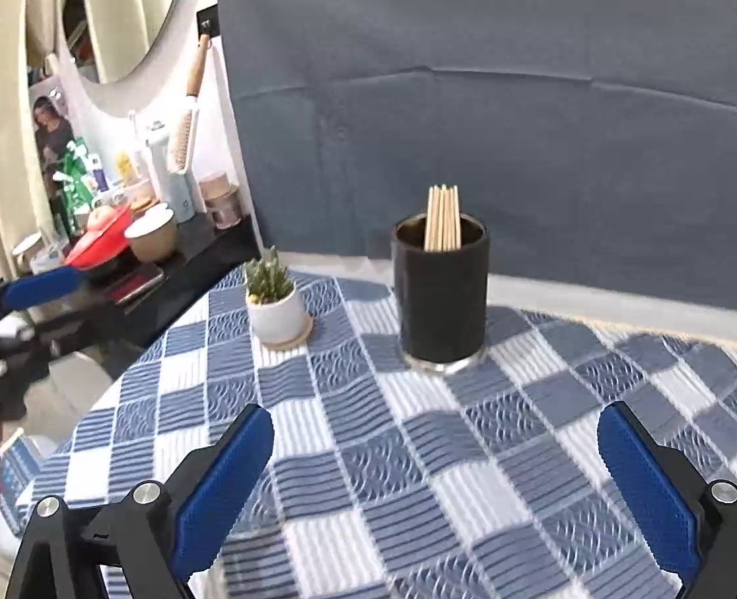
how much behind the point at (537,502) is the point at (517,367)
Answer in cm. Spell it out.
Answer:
fifteen centimetres
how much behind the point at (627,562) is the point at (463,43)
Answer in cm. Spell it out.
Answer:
nineteen centimetres
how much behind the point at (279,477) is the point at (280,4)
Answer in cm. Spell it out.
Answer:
twelve centimetres
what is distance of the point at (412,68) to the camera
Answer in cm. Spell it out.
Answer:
forty-eight centimetres
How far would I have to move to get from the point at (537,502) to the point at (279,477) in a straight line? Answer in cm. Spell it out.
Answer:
twenty-five centimetres
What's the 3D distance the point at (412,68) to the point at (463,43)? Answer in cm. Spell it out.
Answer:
eight centimetres
